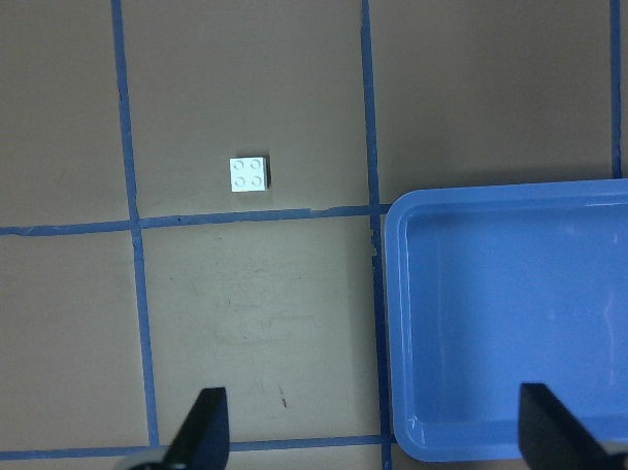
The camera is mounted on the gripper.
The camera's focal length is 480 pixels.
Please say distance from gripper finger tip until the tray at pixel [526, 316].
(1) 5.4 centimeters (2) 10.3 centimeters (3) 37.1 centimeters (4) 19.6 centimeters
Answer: (3) 37.1 centimeters
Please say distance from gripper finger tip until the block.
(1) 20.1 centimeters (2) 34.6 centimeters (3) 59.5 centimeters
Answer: (2) 34.6 centimeters
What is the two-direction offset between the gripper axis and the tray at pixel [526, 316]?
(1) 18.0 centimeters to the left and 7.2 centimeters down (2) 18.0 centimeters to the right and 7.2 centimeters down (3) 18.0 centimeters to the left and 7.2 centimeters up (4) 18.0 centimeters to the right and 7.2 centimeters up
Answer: (2) 18.0 centimeters to the right and 7.2 centimeters down
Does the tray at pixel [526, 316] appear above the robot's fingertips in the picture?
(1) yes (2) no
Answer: (1) yes
